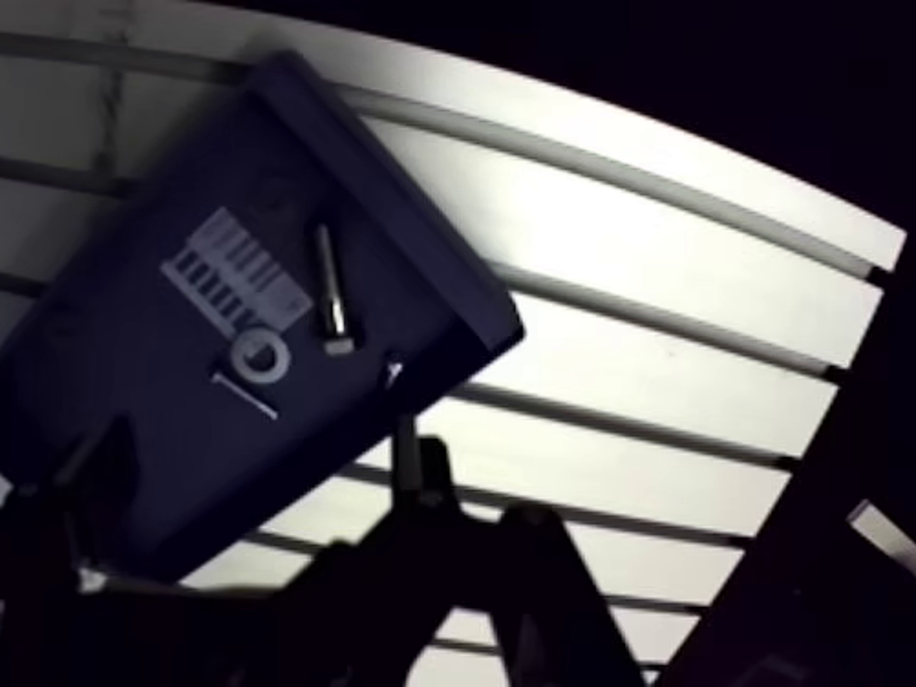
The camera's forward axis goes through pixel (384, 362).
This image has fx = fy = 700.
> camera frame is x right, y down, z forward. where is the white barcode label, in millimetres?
(-58, -33, 254)
